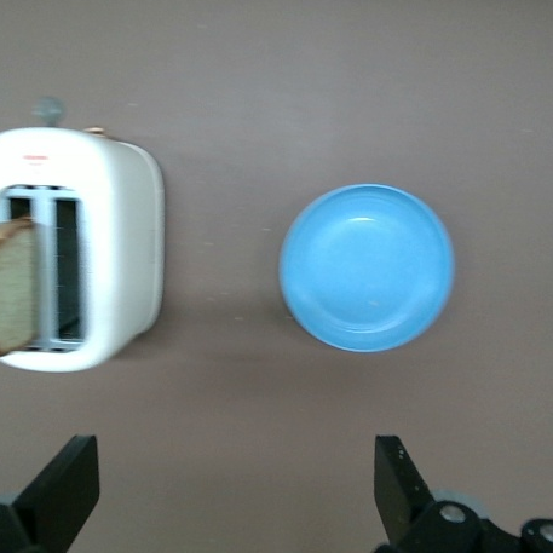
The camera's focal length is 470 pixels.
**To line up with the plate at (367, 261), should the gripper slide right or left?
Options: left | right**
right

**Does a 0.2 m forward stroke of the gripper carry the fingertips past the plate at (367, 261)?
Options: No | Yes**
No

